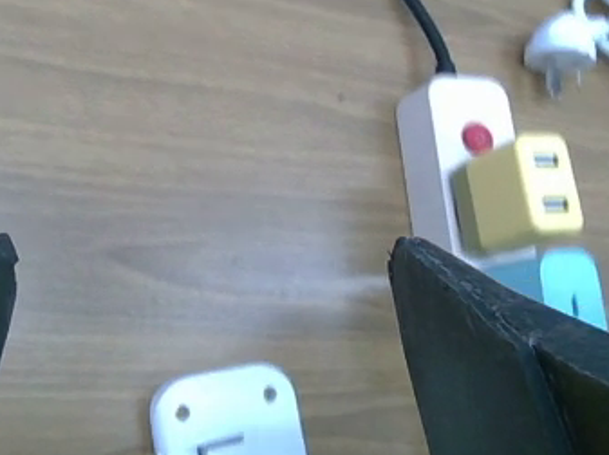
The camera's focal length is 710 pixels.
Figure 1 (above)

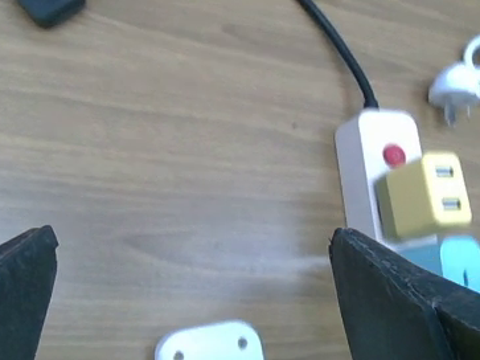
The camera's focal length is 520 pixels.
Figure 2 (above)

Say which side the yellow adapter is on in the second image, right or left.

Right.

